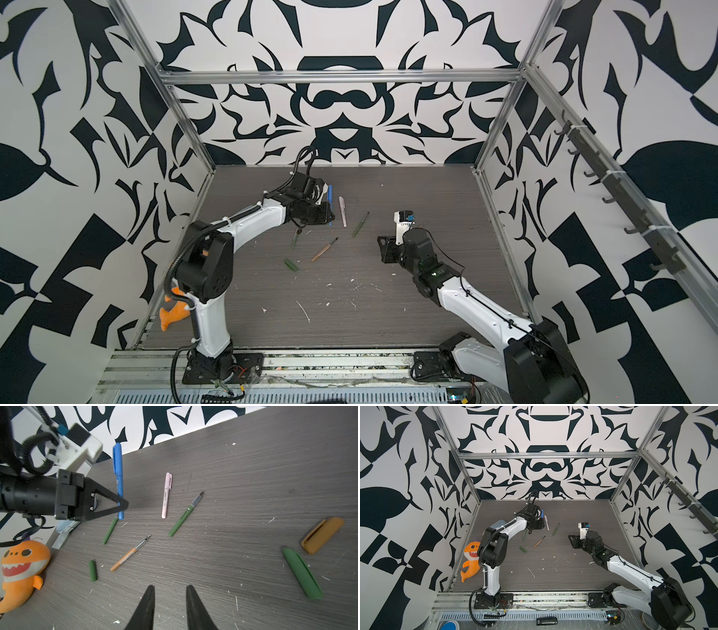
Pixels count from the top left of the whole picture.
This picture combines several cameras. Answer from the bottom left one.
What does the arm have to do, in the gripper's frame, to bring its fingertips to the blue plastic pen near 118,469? Travel 10.4 centimeters to the left, 6.0 centimeters up and 18.6 centimeters forward.
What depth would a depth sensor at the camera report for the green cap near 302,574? That's 16.0 centimeters.
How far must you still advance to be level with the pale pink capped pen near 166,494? The pale pink capped pen near 166,494 is 26.3 centimeters ahead.
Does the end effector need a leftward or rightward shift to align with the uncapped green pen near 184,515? The uncapped green pen near 184,515? right.
